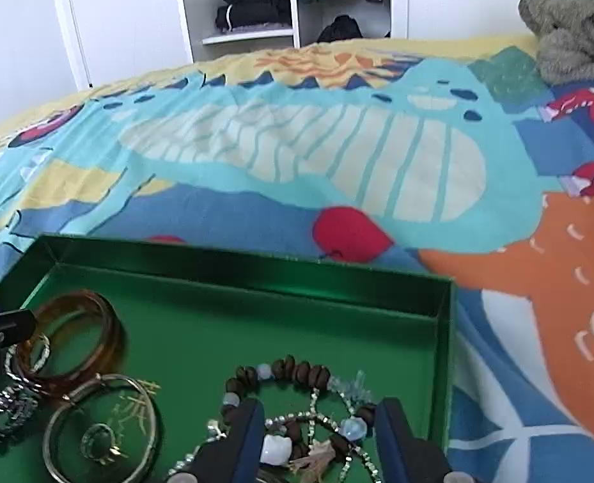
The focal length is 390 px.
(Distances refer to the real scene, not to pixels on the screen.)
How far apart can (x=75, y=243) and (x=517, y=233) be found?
1.037 feet

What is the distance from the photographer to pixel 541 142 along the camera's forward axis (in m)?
0.347

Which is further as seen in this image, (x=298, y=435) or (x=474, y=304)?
(x=474, y=304)

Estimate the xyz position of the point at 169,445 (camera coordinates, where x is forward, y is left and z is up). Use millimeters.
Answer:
(162, 63, -95)

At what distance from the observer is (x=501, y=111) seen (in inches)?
17.03

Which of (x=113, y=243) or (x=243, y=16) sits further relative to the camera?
(x=243, y=16)

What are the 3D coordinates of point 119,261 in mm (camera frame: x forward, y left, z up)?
(254, 123, -10)

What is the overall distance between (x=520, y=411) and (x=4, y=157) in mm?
815

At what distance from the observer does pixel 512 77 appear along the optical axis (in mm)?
511

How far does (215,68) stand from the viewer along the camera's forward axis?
2.356 ft

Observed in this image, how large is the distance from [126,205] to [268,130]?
0.539ft

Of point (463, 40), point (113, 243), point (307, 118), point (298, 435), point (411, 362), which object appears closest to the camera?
point (298, 435)

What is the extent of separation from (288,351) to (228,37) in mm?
1406

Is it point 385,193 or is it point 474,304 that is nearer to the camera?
point 474,304

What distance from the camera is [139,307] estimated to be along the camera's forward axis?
0.766 feet

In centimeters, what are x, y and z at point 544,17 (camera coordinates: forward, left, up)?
(46.4, -38.0, 38.2)

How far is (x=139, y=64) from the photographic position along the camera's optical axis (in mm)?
1922

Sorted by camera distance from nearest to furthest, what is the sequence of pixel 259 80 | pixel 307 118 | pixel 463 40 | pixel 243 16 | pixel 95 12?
pixel 307 118
pixel 259 80
pixel 463 40
pixel 243 16
pixel 95 12

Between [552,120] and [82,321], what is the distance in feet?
1.616

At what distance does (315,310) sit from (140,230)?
0.528 feet

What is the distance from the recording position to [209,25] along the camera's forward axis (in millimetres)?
1344

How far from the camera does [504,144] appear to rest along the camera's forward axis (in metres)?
0.357

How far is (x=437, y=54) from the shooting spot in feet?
2.311
